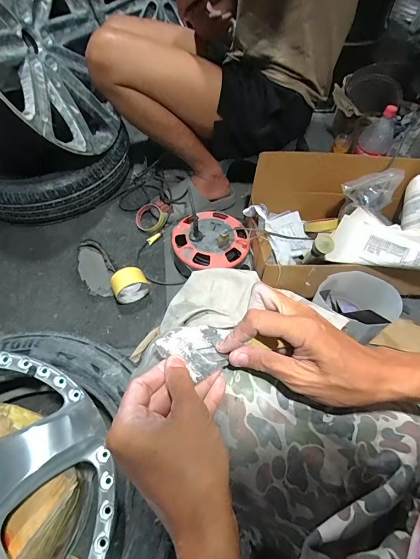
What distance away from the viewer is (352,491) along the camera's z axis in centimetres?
32.5

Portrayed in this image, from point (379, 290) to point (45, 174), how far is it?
0.904 metres

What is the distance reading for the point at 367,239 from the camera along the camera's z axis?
789 mm

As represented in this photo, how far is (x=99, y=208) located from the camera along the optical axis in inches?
40.10

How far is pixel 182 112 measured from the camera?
2.761ft

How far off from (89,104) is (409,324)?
1.063m

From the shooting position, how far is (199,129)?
0.882 meters

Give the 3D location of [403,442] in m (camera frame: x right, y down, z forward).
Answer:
(0.185, 0.156, 0.319)

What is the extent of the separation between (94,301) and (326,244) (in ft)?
1.872

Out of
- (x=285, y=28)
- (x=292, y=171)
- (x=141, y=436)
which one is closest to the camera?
(x=141, y=436)

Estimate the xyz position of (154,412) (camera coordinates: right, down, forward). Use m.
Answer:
(-0.045, 0.107, 0.267)

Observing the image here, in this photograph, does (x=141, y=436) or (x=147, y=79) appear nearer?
(x=141, y=436)

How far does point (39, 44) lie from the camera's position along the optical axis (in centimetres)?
85.6

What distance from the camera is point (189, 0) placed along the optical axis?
2.355 feet

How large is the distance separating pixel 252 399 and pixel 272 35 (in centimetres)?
79.5

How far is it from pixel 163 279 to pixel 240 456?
2.091ft

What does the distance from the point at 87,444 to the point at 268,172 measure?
75.0 centimetres

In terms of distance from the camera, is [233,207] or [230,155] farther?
[233,207]

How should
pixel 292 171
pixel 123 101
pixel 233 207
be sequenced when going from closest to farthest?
1. pixel 123 101
2. pixel 292 171
3. pixel 233 207

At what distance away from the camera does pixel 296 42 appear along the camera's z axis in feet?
2.412

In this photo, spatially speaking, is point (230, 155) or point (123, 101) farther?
point (230, 155)

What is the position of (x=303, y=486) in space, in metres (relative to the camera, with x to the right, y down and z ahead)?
(0.091, 0.202, 0.324)

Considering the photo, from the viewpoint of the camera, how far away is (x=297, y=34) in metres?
0.709
